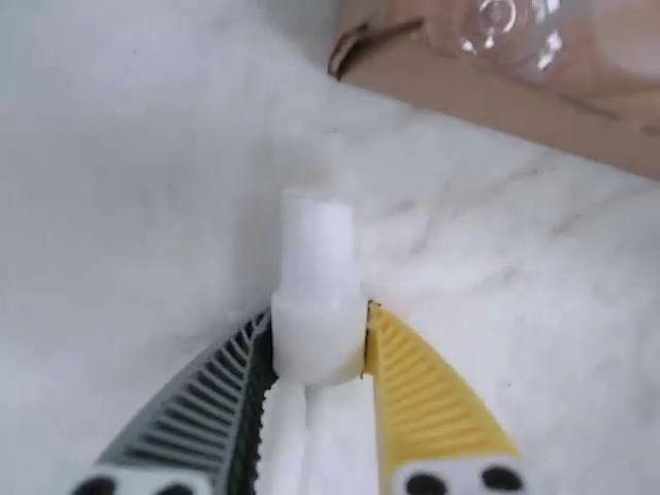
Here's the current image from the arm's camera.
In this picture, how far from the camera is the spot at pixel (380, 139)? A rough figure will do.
~12 cm
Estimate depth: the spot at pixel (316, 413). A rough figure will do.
~13 cm
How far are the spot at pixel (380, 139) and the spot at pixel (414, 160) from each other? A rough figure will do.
~1 cm
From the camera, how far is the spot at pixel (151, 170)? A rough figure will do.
~11 cm
